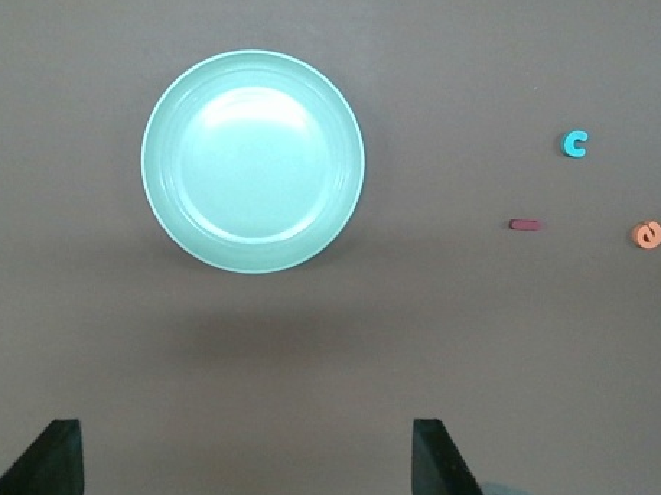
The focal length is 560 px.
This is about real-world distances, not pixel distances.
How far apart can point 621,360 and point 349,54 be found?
40.9cm

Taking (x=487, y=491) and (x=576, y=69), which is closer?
(x=576, y=69)

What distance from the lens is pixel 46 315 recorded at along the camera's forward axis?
1.706 feet

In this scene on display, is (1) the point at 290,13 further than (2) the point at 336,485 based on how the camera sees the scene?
No

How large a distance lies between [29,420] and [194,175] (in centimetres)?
29.7

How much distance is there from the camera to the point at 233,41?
0.489 metres

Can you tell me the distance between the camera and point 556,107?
53.5cm

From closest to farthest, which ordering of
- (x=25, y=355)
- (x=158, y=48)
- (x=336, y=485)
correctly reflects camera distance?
1. (x=158, y=48)
2. (x=25, y=355)
3. (x=336, y=485)

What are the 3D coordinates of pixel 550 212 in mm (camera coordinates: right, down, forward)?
(210, -34, 554)

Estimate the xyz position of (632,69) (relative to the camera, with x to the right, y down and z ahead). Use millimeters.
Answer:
(281, -166, 536)

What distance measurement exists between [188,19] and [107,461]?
0.437 meters

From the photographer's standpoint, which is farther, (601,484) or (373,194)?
(601,484)

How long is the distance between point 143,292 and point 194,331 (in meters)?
0.062

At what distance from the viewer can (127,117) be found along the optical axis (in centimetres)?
49.2

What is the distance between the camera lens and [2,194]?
1.617ft

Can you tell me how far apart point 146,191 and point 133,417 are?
23.2cm

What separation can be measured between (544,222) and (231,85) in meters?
0.325

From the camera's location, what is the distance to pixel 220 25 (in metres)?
0.485

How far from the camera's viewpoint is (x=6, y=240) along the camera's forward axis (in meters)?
0.502

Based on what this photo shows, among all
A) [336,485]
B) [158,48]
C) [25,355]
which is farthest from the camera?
[336,485]

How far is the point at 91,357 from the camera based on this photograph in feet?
1.748

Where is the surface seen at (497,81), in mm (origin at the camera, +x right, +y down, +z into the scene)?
(153, -154, 524)

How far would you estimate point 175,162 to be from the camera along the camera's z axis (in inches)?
19.51
